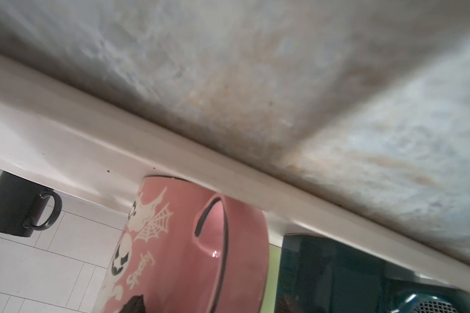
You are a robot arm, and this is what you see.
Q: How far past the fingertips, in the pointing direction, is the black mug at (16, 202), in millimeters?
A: 260mm
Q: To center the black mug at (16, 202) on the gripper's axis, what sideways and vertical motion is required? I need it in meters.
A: Left 0.324m, down 0.106m
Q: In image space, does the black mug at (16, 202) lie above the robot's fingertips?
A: Yes
